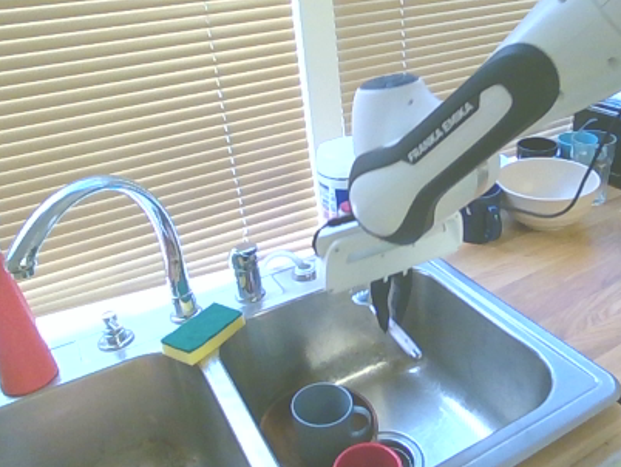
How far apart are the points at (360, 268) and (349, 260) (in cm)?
2.1
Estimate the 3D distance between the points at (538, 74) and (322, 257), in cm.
37.4
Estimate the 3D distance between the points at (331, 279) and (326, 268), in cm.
1.8
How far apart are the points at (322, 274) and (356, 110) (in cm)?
20.4
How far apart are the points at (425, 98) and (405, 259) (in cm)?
22.8
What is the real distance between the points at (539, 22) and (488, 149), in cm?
10.8
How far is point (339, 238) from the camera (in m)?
0.726
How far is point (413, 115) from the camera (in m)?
0.662
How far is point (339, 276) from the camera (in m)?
0.747
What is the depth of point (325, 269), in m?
0.735
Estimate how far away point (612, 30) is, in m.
0.447
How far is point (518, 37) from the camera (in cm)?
48.4
